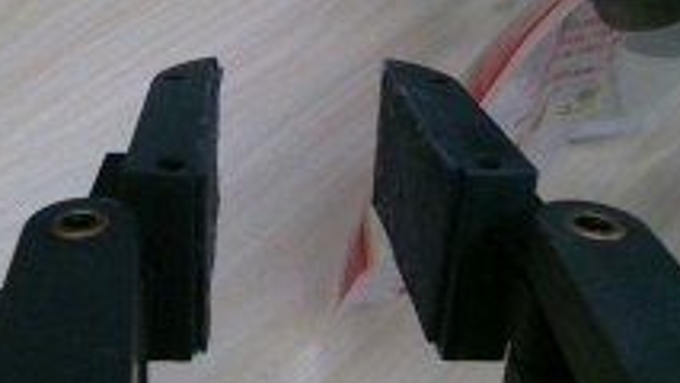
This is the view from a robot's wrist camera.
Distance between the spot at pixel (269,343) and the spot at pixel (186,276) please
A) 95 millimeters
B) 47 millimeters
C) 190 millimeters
C
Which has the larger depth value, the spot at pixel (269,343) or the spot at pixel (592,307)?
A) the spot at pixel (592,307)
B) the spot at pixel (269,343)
B
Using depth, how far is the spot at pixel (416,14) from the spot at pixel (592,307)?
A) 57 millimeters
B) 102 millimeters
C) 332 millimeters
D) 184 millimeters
C
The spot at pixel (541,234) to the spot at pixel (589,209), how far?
8 millimeters
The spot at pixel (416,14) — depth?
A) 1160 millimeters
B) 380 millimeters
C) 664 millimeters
B
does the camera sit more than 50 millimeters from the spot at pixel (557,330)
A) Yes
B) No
A
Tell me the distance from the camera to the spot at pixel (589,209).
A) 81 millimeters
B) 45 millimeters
A
